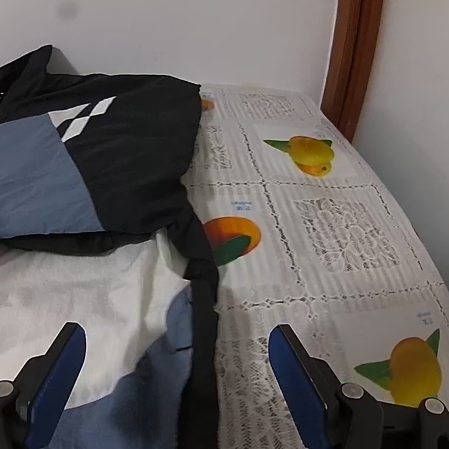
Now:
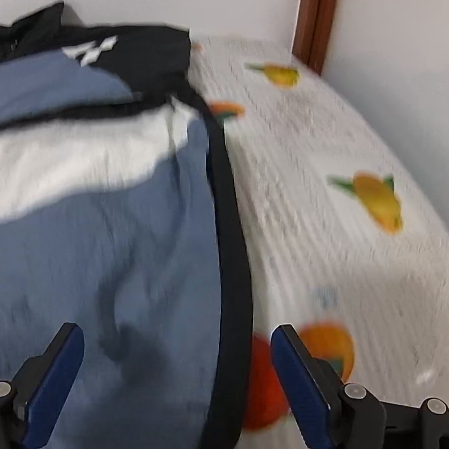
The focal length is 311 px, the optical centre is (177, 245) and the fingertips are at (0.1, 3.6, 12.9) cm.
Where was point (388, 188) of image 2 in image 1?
[431, 355]
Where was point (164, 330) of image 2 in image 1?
out of view
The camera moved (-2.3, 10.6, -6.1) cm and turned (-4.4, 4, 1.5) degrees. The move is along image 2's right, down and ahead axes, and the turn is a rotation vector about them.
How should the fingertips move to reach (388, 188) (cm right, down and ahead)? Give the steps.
Same point in image 1: (431, 355)
Lens distortion: too large to triangulate
Depth by eye ~ 21.3 cm
Right of the camera ~ 17.7 cm
Down from the camera ~ -4.7 cm
Offset = (right, down, depth) - fingertips = (17.7, -4.7, 21.3) - (0.1, 3.6, 12.9) = (17.6, -8.3, 8.4) cm
If I closed now, would that point be between the fingertips? no
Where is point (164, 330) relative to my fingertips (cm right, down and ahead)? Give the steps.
Same point in image 1: out of view, so can't triangulate
Depth by eye ~ 13.6 cm
Right of the camera = (x - centre x) * depth / focal length = (164 - 177) * 13.6 / 311 = -0.6 cm
Down from the camera = (y - centre y) * depth / focal length = (330 - 245) * 13.6 / 311 = 3.7 cm
Offset = (right, down, depth) - fingertips = (-0.6, 3.7, 13.6) - (0.1, 3.6, 12.9) = (-0.7, 0.1, 0.7) cm
If I closed now, would that point be between the fingertips? maybe
